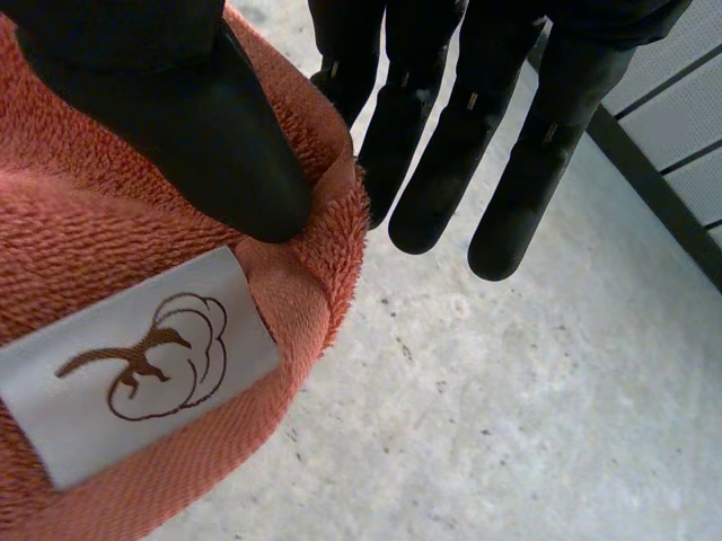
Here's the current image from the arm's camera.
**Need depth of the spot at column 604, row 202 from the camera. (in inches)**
44 inches.

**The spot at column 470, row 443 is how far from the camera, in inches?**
25 inches.

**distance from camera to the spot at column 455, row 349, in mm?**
701 millimetres.

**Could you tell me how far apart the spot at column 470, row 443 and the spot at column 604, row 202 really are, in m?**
0.79 metres.

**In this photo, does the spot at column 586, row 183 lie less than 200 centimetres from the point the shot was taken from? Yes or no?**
Yes.

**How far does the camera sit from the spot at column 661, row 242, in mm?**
1195 millimetres.

